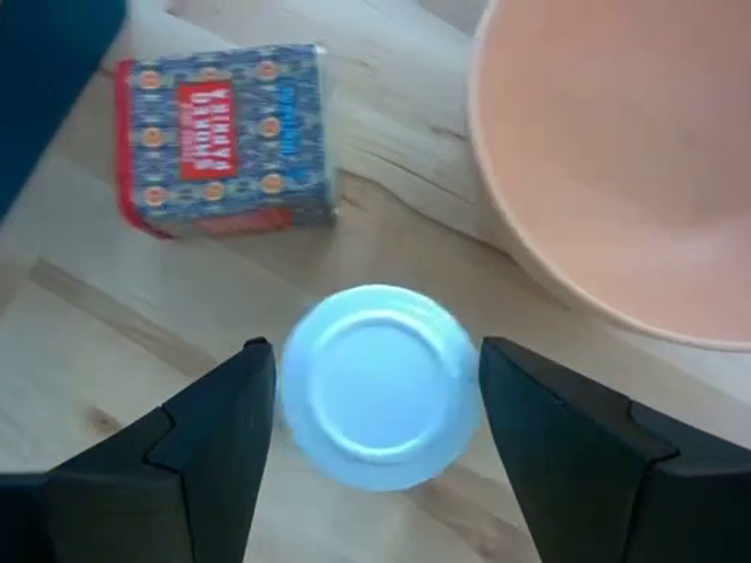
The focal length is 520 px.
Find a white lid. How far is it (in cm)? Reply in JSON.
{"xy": [379, 386], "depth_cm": 11.2}
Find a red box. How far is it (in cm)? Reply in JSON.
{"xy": [225, 140], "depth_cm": 19.1}
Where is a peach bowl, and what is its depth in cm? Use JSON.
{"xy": [671, 158], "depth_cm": 21.1}
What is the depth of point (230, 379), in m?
0.085
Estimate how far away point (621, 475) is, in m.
0.063
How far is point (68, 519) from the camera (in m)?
0.038
